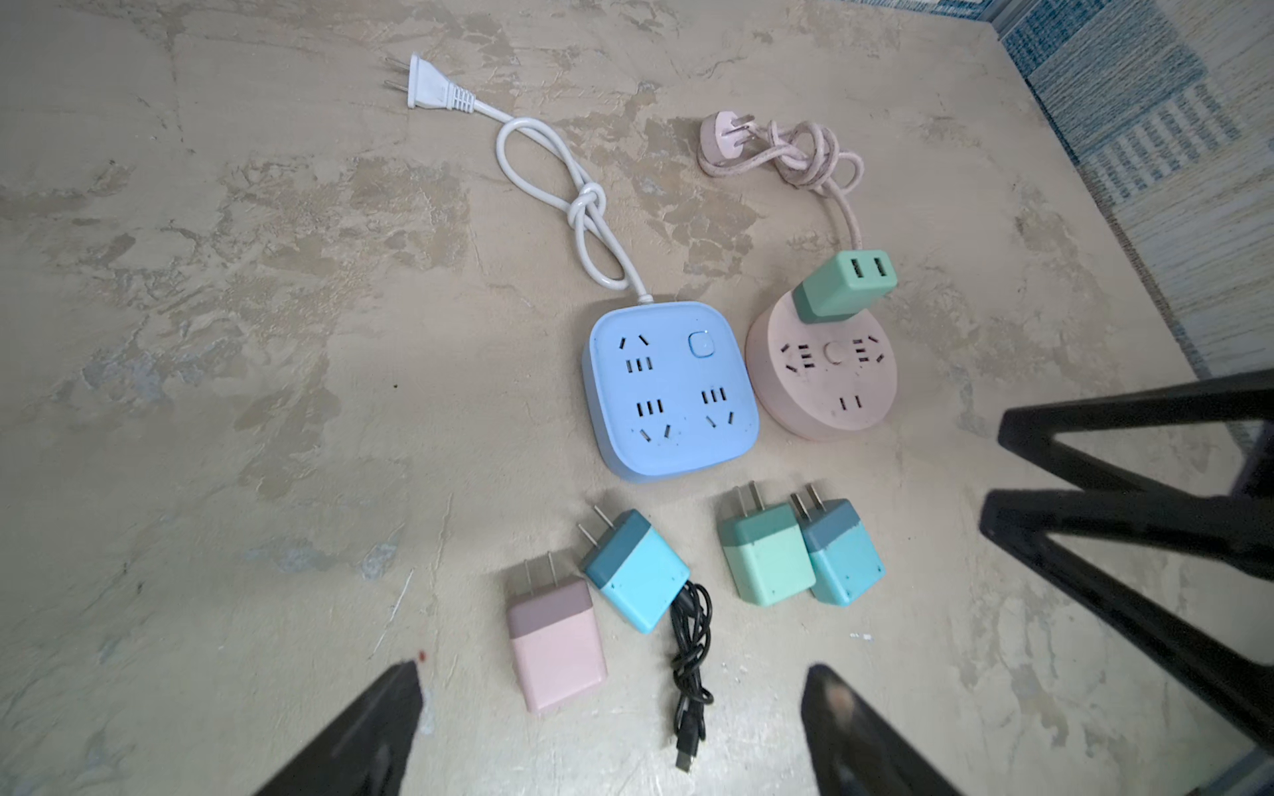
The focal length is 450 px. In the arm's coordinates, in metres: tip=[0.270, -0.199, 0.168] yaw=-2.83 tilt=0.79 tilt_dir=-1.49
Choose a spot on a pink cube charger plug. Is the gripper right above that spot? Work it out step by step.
Pink cube charger plug: at (555, 647)
Going straight down, the gripper lands at: (540, 574)
Gap right in the image ≈ 0.006 m
Gap up in the image ≈ -0.028 m
Image right, in the arm's axes = (cos(yaw), sin(yaw)) = (cos(-2.83), sin(-2.83)) = (-0.952, -0.307)
Image up, in the arm's axes = (-sin(yaw), cos(yaw)) = (0.307, -0.952)
Move = gap right * image right + gap up * image up = 0.006 * (-0.952, -0.307) + (-0.028) * (0.307, -0.952) = (-0.014, 0.025) m
Goal = tip + move = (0.270, -0.199) + (-0.014, 0.025) = (0.256, -0.174) m
Length of the move = sqrt((-0.014)^2 + 0.025^2) = 0.029 m
Lined up (within 0.02 m)? 0.029 >= 0.02, so no
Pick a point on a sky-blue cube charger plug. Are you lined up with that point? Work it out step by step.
Sky-blue cube charger plug: at (637, 572)
Going straight down, the gripper lands at: (540, 574)
Gap right in the image ≈ 0.047 m
Gap up in the image ≈ 0.002 m
Image right, in the arm's axes = (cos(yaw), sin(yaw)) = (cos(-2.83), sin(-2.83)) = (-0.952, -0.307)
Image up, in the arm's axes = (-sin(yaw), cos(yaw)) = (0.307, -0.952)
Move = gap right * image right + gap up * image up = 0.047 * (-0.952, -0.307) + 0.002 * (0.307, -0.952) = (-0.044, -0.016) m
Goal = tip + move = (0.270, -0.199) + (-0.044, -0.016) = (0.226, -0.215) m
Length of the move = sqrt((-0.044)^2 + (-0.016)^2) = 0.047 m
Lined up (within 0.02 m)? 0.047 >= 0.02, so no
